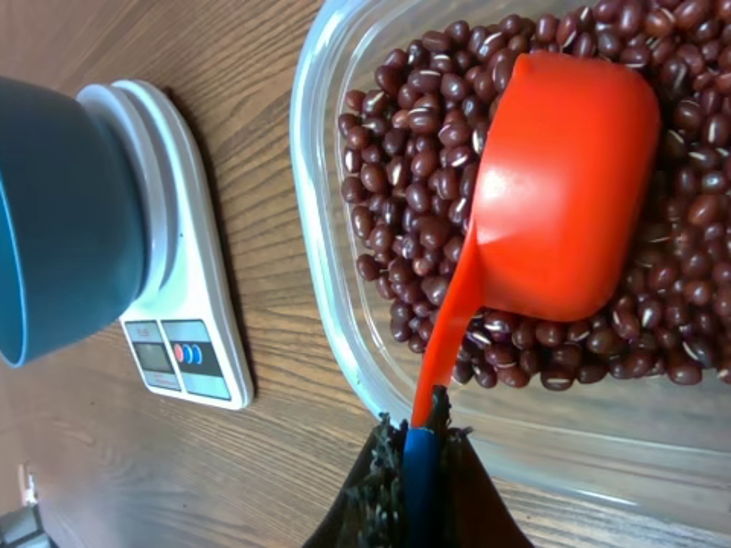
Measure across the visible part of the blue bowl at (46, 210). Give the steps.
Real span ≈ 13.8 cm
Edge pixels: (11, 79), (80, 338)
Span in pixels = √((80 - 11)² + (338 - 79)²) = 268 px
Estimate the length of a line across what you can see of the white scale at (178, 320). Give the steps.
Real span ≈ 21.4 cm
Edge pixels: (125, 80), (198, 403)
Span in pixels = √((198 - 125)² + (403 - 80)²) = 331 px
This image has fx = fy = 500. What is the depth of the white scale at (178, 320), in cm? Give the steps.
Distance from the camera = focal length · real span / span in pixels = 500 · 21.4 / 331 = 32.3 cm
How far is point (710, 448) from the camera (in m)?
0.15
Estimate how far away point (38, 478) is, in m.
0.85
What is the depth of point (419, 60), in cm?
12.5
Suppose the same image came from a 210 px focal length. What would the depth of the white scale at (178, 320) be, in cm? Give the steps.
Distance from the camera = focal length · real span / span in pixels = 210 · 21.4 / 331 = 13.6 cm
